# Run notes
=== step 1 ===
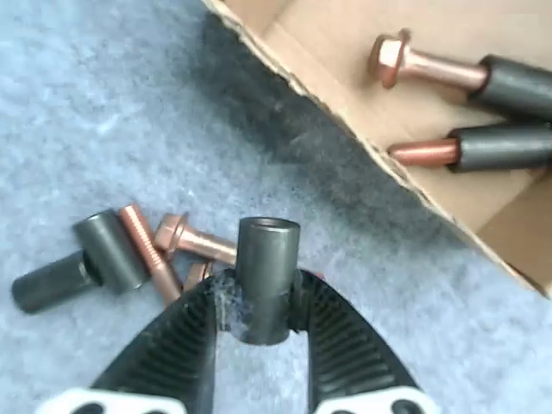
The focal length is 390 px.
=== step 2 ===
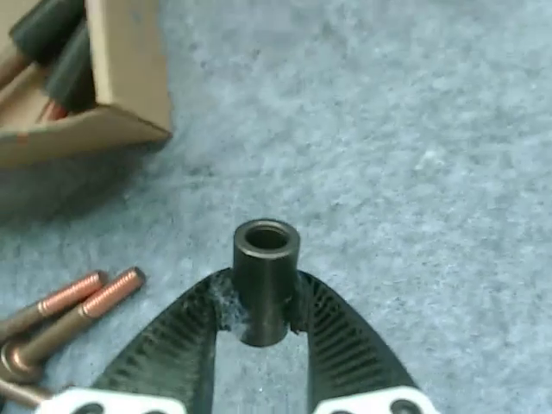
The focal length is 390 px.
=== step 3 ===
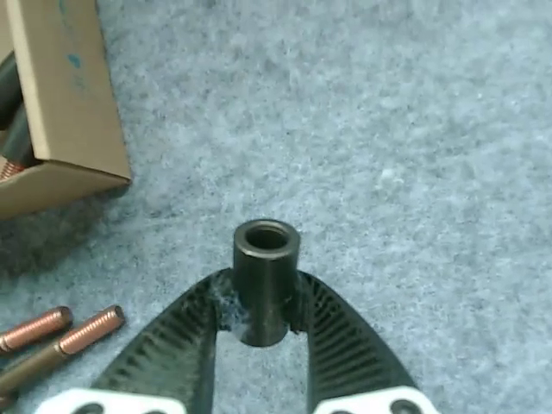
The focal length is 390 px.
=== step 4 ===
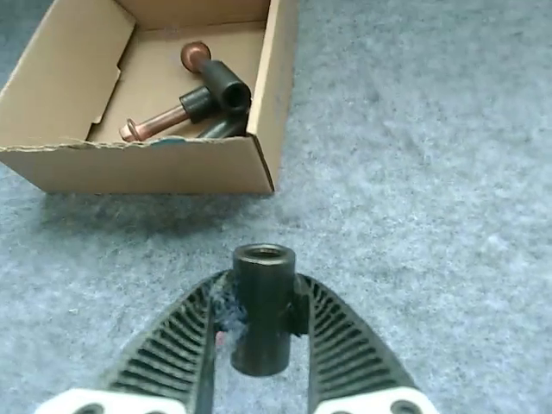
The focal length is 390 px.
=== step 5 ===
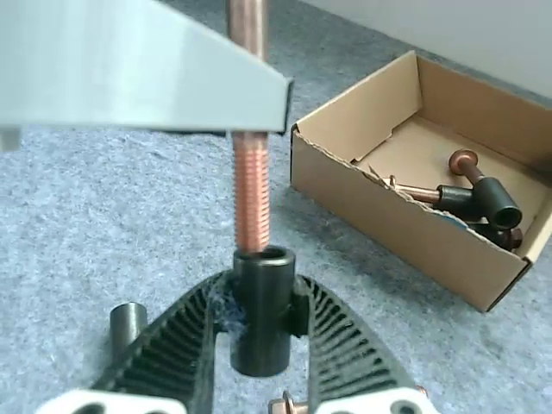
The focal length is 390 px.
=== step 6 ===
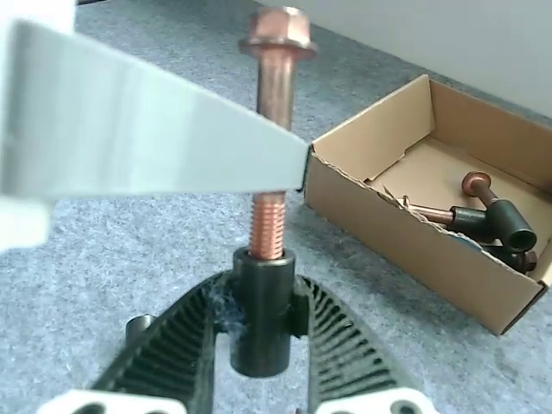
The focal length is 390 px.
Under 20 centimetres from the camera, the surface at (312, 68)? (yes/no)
no
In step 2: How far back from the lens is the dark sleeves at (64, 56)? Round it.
about 16 centimetres
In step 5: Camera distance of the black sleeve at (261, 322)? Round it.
about 11 centimetres
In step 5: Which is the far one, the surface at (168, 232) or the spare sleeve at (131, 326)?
the surface at (168, 232)
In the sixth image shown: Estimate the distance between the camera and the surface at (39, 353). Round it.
about 20 centimetres
